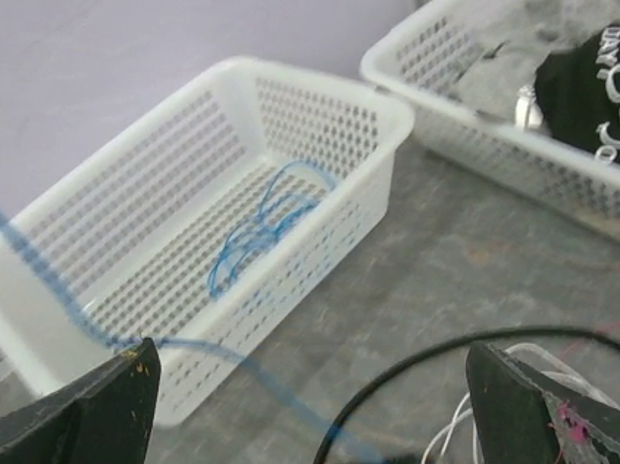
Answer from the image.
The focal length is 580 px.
From the camera, how far is the spot at pixel (588, 351)? Give it in centimeters. Format: JSON
Answer:
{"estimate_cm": 39.1}
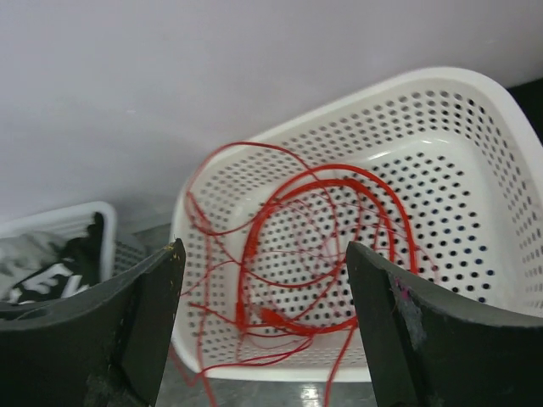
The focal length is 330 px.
From the camera, how far is the spot at pixel (109, 223)? Give it in centimeters. Format: JSON
Answer:
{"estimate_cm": 42.1}
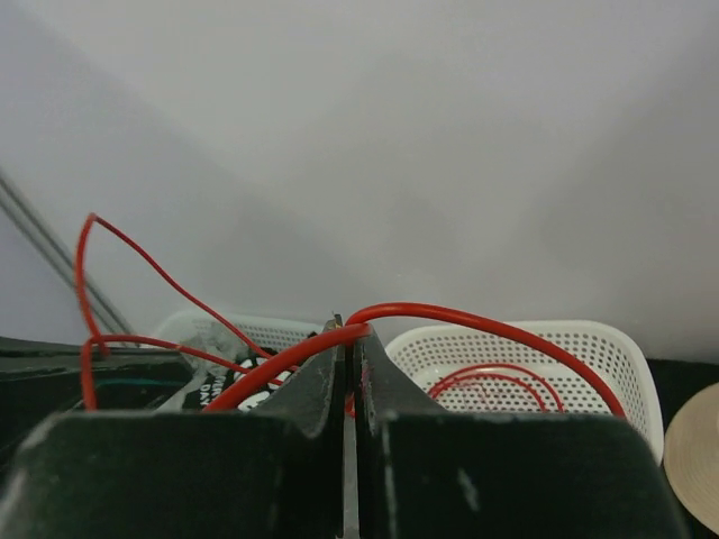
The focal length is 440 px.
From the camera, how far is the spot at pixel (621, 385)? Give it in centimeters. Format: JSON
Answer:
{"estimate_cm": 58.2}
